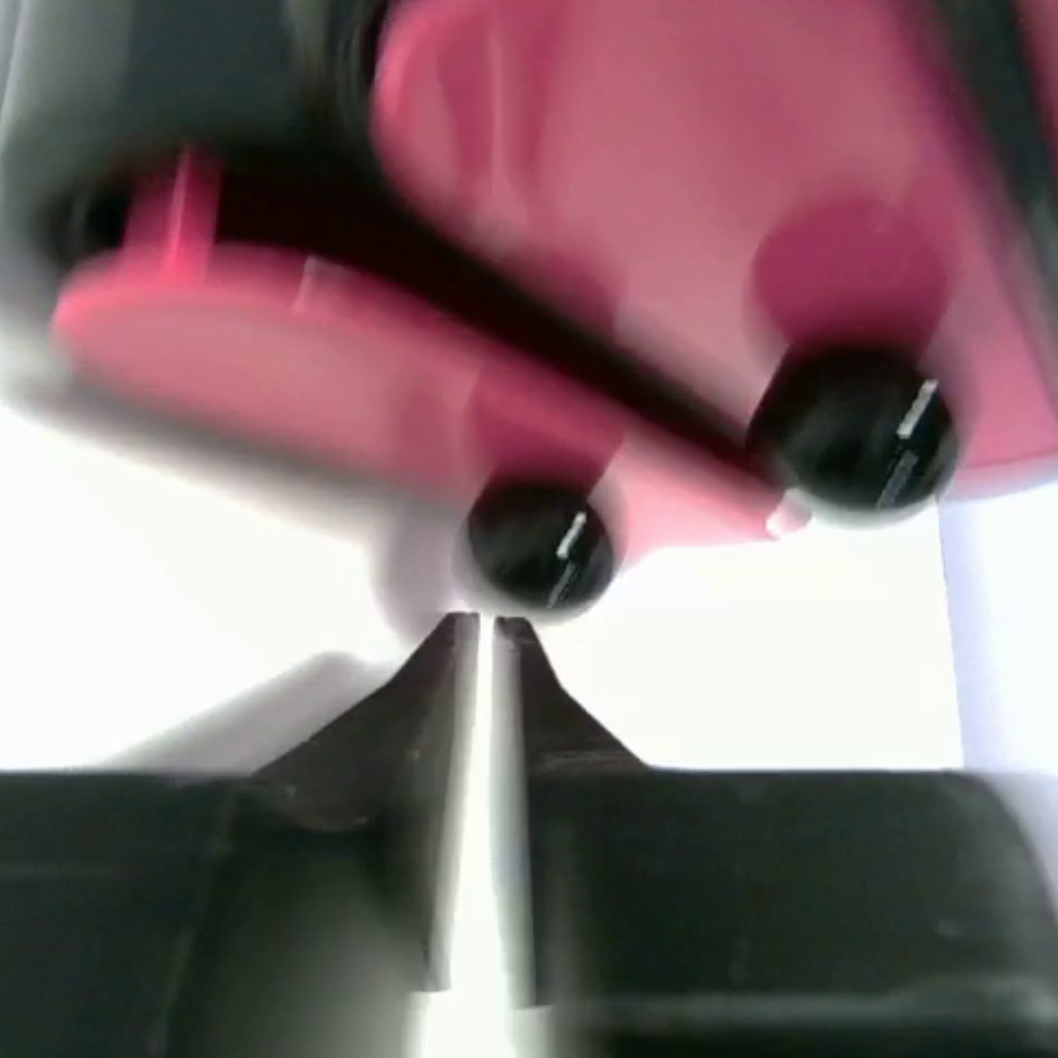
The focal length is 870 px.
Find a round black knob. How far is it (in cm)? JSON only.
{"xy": [541, 545], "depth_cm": 15.7}
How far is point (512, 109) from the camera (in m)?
0.093
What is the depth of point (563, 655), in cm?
22.2
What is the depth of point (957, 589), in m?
0.588
